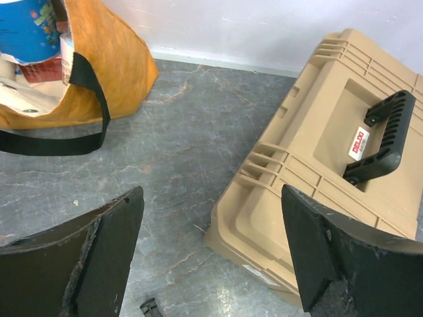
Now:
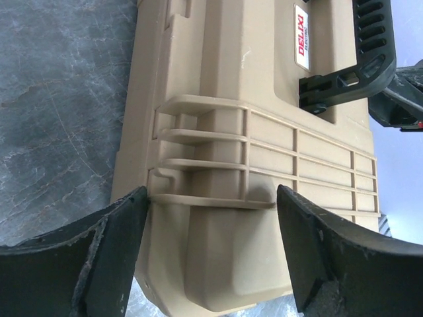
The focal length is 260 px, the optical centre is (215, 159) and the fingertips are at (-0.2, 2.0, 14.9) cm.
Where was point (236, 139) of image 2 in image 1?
[278, 162]
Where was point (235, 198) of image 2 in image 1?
[268, 184]
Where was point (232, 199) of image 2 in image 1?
[266, 184]
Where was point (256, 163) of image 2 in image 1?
[286, 177]
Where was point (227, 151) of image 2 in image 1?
[272, 166]
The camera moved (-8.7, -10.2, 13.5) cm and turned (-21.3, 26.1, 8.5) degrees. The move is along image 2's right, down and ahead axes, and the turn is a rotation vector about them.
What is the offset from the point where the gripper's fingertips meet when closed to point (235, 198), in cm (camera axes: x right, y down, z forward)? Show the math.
Same point in image 1: (268, 184)
Lens distortion: small
Corrected for the turn = (268, 184) rotated by (21.3, -26.1, -8.5) degrees = (142, 84)
Shift in y = 84 − 198 = -114 px
Pixels from centre = 84 − 159 = -75 px
Depth = (focal length × move down − pixels from centre × move ahead) / shift = (260 × (-10.2) − (-75) × 13.5) / (-114) = (-2652 − (-1012.5)) / (-114) = -1639.5 / (-114) = 14.4 cm
Right of the camera = (x − centre x) × depth / focal length = (235 − 215) × 14.4 / 260 = 1.1 cm
Down from the camera = (y − centre y) × depth / focal length = (198 − 159) × 14.4 / 260 = 2.2 cm
Offset = (right, down, depth) − fingertips = (1.1, 2.2, 14.4) − (-0.2, 2.0, 14.9) = (1.3, 0.2, -0.5) cm
Between the fingers? yes
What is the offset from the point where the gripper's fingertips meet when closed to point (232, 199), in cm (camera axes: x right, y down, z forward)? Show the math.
Same point in image 1: (266, 184)
Lens distortion: small
Corrected for the turn = (266, 184) rotated by (21.3, -26.1, -8.5) degrees = (140, 85)
Shift in y = 85 − 199 = -114 px
Pixels from centre = 85 − 159 = -74 px
Depth = (focal length × move down − pixels from centre × move ahead) / shift = (260 × (-10.2) − (-74) × 13.5) / (-114) = (-2652 − (-999)) / (-114) = -1653 / (-114) = 14.5 cm
Right of the camera = (x − centre x) × depth / focal length = (232 − 215) × 14.5 / 260 = 0.9 cm
Down from the camera = (y − centre y) × depth / focal length = (199 − 159) × 14.5 / 260 = 2.2 cm
Offset = (right, down, depth) − fingertips = (0.9, 2.2, 14.5) − (-0.2, 2.0, 14.9) = (1.1, 0.2, -0.4) cm
Between the fingers? yes
